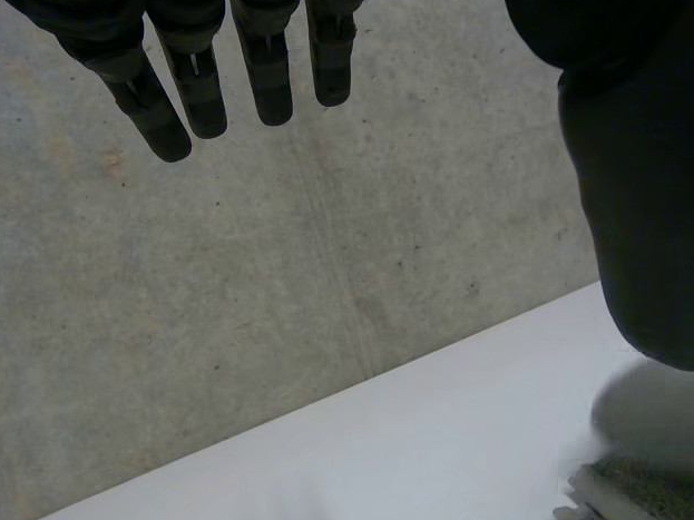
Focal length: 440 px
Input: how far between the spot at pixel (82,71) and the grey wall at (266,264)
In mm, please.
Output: approx. 343 millimeters
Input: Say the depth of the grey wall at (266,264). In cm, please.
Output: approx. 62.8 centimeters
